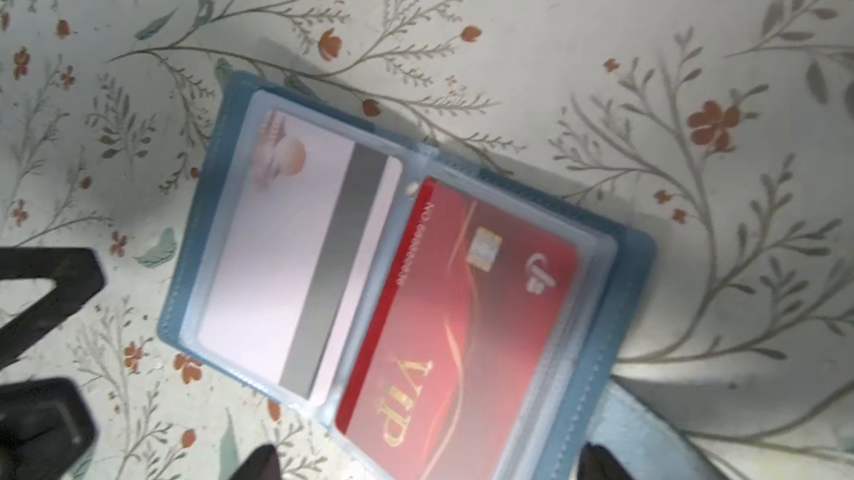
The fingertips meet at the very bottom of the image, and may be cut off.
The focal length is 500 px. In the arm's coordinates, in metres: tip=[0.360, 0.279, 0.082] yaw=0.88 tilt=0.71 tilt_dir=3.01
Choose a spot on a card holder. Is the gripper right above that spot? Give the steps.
Card holder: at (401, 291)
Where the gripper would land: (508, 396)
Offset right in the picture ≈ -0.036 m
Offset up in the picture ≈ 0.028 m
Picture right, in the arm's axes = (cos(yaw), sin(yaw)) = (cos(0.88), sin(0.88)) = (0.637, 0.771)
Picture up, in the arm's axes = (-sin(yaw), cos(yaw)) = (-0.771, 0.637)
Move = offset right × picture right + offset up × picture up = -0.036 × (0.637, 0.771) + 0.028 × (-0.771, 0.637) = (-0.045, -0.010) m
Goal = tip + move = (0.360, 0.279) + (-0.045, -0.010) = (0.315, 0.269) m
Distance to move = √((-0.045)² + (-0.010)²) = 0.046 m
Lined up (within 0.02 m)? 0.046 ≥ 0.02, so no
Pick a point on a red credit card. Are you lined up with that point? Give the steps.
Red credit card: at (480, 276)
Where the gripper would land: (508, 396)
Offset right in the picture ≈ -0.008 m
Offset up in the picture ≈ 0.033 m
Picture right, in the arm's axes = (cos(yaw), sin(yaw)) = (cos(0.88), sin(0.88)) = (0.637, 0.771)
Picture up, in the arm's axes = (-sin(yaw), cos(yaw)) = (-0.771, 0.637)
Move = offset right × picture right + offset up × picture up = -0.008 × (0.637, 0.771) + 0.033 × (-0.771, 0.637) = (-0.031, 0.015) m
Goal = tip + move = (0.360, 0.279) + (-0.031, 0.015) = (0.329, 0.294) m
Distance to move = √((-0.031)² + 0.015²) = 0.034 m
Lined up (within 0.02 m)? 0.034 ≥ 0.02, so no
